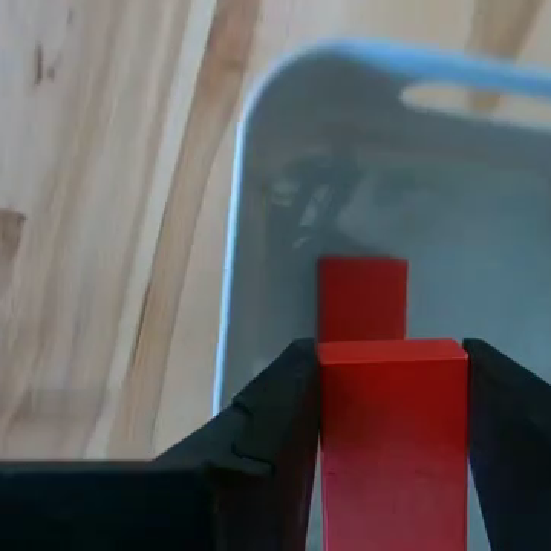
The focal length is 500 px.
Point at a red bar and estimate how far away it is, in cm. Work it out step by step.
Pixel: (360, 282)
Endpoints: (319, 299), (406, 299)
Size in pixels = 406 - 319 = 87 px
Actual size ~ 3.1 cm
Depth = focal length * actual size / size in pixels = 500 * 3.1 / 87 = 17.8 cm
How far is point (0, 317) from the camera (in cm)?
17.6
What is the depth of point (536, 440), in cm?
6.6
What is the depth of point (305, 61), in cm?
10.7
